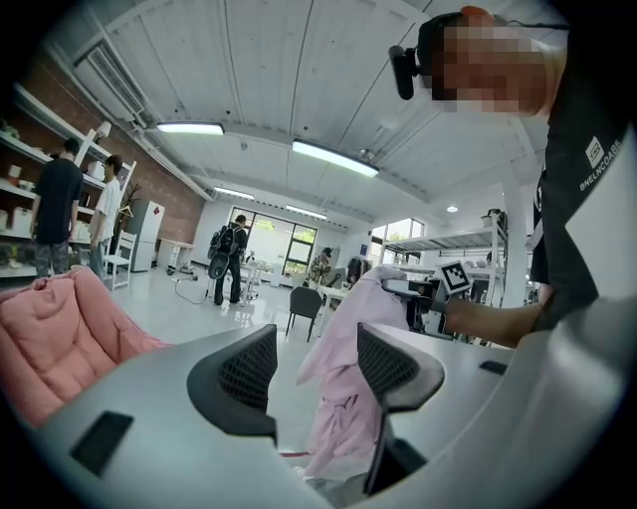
| lens-to-spot at 237,179 distance | 3.77 metres |
| spatial distance the spot at 410,160 to the spot at 353,135 | 1.00 metres |
| the spot at 354,166 z-depth | 1.95 metres |
| larger camera distance the spot at 367,203 or the spot at 353,135 | The spot at 367,203 |
| the spot at 410,160 or the spot at 266,176 in front | The spot at 410,160 |
| distance the spot at 367,203 to the spot at 268,305 | 3.63 metres |
| depth to the spot at 268,305 | 3.32 metres |
| measured distance the spot at 237,179 to the spot at 266,176 | 0.97 metres |
